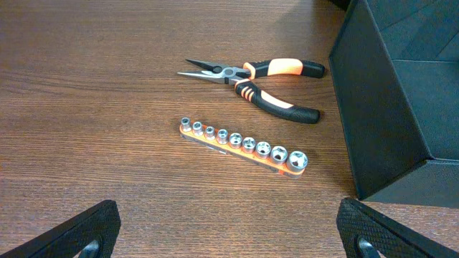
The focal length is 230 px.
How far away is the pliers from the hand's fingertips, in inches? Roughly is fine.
Close to 8 inches.

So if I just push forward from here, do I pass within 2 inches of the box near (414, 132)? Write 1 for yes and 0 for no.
0

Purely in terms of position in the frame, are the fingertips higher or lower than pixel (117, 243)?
The fingertips are higher in the frame.

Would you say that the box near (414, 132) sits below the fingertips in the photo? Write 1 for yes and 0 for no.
0.

